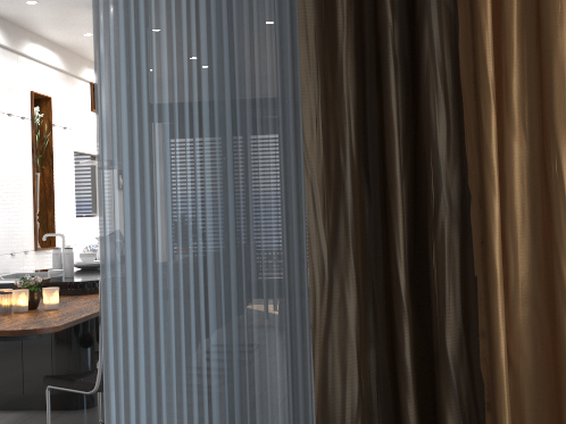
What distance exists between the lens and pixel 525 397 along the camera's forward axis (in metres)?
2.35

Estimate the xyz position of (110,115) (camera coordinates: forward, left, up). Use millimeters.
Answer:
(2525, 436, 245)

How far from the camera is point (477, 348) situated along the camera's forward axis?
7.78 feet

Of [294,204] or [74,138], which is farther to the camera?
[74,138]

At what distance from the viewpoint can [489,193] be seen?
7.57 feet

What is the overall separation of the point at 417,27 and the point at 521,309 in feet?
2.26

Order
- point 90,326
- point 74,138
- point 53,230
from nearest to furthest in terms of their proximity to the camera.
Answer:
point 90,326 < point 53,230 < point 74,138

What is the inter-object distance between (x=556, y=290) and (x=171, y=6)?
1.13 metres

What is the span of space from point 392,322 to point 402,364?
10 cm

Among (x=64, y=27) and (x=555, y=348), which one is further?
(x=64, y=27)

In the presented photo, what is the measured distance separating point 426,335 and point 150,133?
32.8 inches

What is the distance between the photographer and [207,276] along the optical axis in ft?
8.21

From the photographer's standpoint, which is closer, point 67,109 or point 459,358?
point 459,358

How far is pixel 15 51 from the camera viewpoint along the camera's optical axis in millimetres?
10445

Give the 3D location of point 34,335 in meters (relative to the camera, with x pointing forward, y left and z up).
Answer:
(4.83, 1.20, -0.60)

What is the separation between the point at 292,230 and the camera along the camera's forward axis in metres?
2.48

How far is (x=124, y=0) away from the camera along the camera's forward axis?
8.25 ft

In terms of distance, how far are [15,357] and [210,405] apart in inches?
178

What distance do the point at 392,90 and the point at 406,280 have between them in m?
0.43

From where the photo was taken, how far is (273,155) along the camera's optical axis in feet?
8.05

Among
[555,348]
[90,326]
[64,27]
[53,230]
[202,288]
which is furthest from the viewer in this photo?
[53,230]

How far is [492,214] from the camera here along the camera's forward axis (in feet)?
7.57

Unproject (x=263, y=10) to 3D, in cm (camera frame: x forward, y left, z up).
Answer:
(248, 5, 50)
